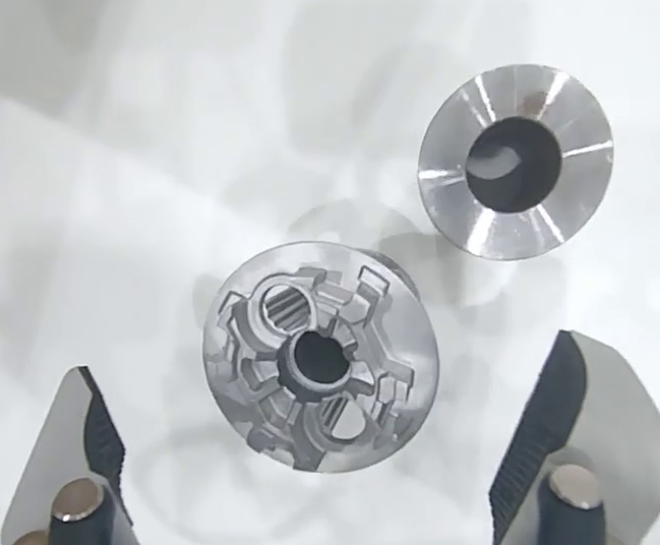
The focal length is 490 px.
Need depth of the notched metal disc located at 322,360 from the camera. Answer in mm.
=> about 129 millimeters
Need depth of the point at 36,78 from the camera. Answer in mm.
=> about 186 millimeters
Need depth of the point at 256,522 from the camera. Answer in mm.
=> about 202 millimeters
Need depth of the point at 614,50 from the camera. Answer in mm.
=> about 143 millimeters
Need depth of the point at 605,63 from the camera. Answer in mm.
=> about 144 millimeters
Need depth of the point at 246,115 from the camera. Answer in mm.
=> about 171 millimeters
